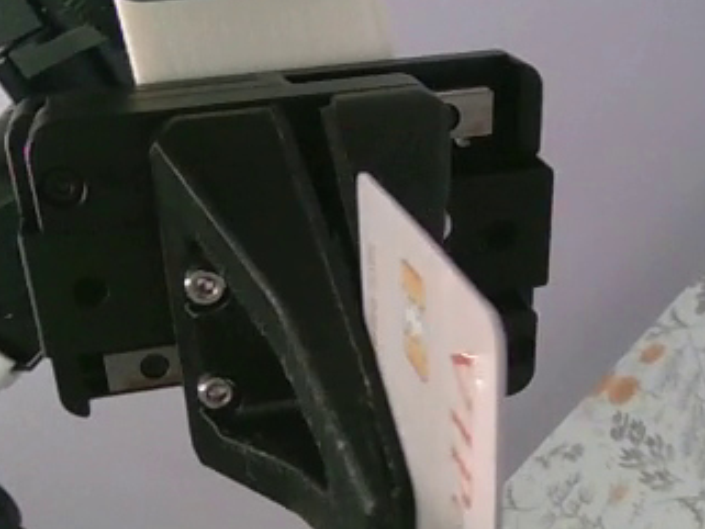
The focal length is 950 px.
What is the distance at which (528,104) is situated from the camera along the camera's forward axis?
18.9cm

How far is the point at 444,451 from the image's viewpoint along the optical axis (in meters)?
0.096

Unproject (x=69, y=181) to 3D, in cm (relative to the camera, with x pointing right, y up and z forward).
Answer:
(-4.9, 1.4, 16.4)

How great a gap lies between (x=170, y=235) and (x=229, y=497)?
0.707 m

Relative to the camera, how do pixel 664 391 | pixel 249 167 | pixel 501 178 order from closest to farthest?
pixel 249 167, pixel 501 178, pixel 664 391

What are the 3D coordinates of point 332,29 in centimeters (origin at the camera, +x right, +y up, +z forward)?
(-0.4, 4.5, 18.1)

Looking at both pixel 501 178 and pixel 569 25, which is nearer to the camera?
pixel 501 178

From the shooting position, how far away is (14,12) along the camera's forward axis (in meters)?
0.237

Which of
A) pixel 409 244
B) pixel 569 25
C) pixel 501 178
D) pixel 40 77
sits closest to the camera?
pixel 409 244

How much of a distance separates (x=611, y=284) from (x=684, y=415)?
0.179 meters

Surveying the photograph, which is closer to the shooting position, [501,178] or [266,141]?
[266,141]

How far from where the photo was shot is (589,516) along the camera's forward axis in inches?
27.72

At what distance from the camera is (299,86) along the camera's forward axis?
17.0cm

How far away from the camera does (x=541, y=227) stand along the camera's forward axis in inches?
7.67

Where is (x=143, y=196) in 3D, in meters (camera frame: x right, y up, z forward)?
(-0.037, 0.012, 0.169)

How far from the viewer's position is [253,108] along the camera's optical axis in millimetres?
156

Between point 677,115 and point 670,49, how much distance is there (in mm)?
57

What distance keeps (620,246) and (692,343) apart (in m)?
0.129

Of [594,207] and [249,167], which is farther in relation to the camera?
[594,207]

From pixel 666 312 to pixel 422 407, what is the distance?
748 millimetres

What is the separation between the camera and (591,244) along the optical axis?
2.759 feet

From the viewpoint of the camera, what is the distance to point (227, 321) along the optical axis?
16.0 cm

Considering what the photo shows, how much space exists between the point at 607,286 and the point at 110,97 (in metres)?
0.738
